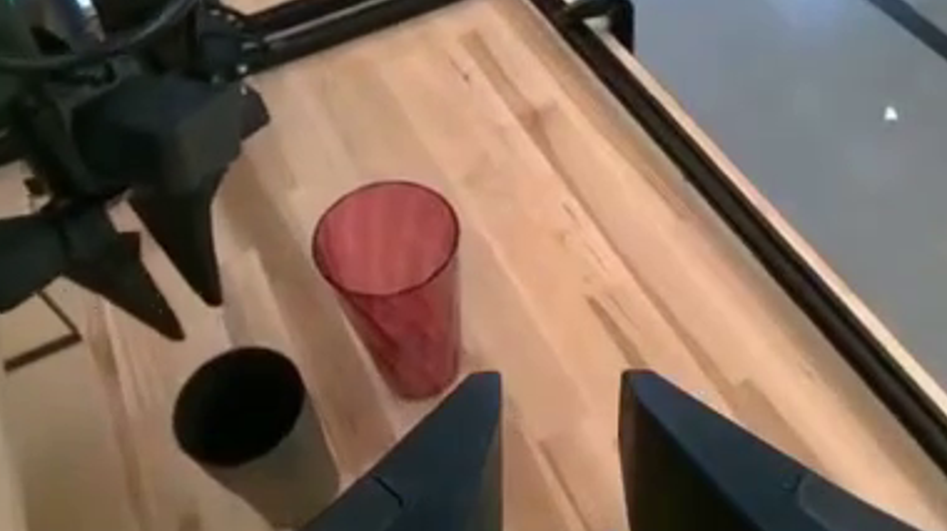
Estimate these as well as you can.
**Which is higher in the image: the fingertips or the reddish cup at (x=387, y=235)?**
the reddish cup at (x=387, y=235)

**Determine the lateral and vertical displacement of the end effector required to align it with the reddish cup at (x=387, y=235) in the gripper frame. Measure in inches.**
left: 3.2 inches, down: 4.4 inches

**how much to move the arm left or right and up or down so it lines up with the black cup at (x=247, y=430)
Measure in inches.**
left: 6.4 inches, down: 8.4 inches

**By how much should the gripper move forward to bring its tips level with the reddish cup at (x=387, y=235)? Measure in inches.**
16.3 inches

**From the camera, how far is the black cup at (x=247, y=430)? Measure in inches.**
19.7 inches

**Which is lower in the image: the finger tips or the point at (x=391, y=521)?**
the point at (x=391, y=521)

